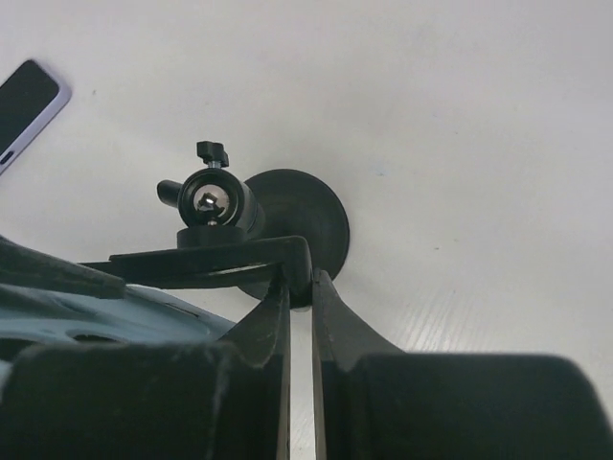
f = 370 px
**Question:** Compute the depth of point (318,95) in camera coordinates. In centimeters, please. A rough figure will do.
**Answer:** About 35 cm

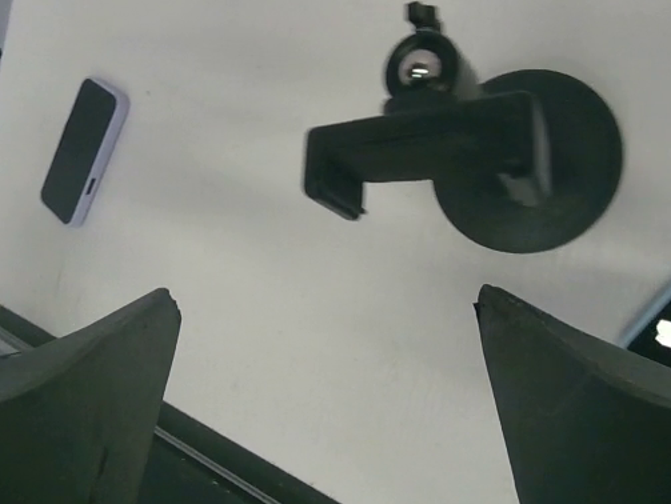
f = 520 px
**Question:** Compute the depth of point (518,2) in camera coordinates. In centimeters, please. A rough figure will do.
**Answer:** About 33 cm

